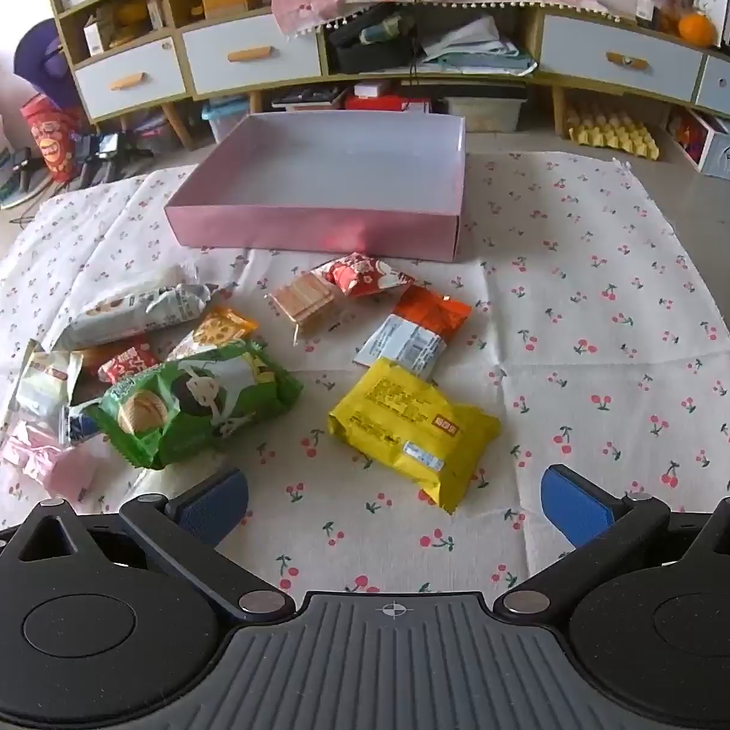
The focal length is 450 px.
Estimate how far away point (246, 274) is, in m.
0.352
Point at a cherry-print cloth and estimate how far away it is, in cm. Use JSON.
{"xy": [604, 357], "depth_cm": 29.4}
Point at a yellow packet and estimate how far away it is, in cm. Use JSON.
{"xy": [392, 418], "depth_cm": 25.0}
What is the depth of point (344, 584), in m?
0.215
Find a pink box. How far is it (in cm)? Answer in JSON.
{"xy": [375, 183], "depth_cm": 42.8}
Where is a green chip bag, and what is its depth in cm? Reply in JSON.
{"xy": [174, 409], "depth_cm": 21.6}
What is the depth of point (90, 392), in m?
0.285
